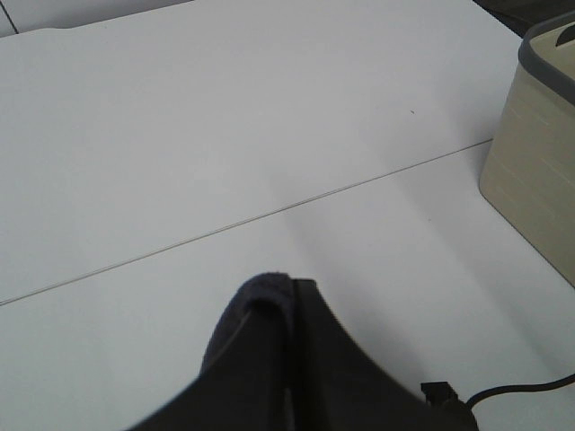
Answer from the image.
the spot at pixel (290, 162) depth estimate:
62.6 cm
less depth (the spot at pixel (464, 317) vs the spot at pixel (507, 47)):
the spot at pixel (464, 317)
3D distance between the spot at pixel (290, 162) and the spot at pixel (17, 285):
37.1 cm
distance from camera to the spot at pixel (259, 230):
55.7 cm
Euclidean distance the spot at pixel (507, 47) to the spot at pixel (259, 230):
54.5 cm
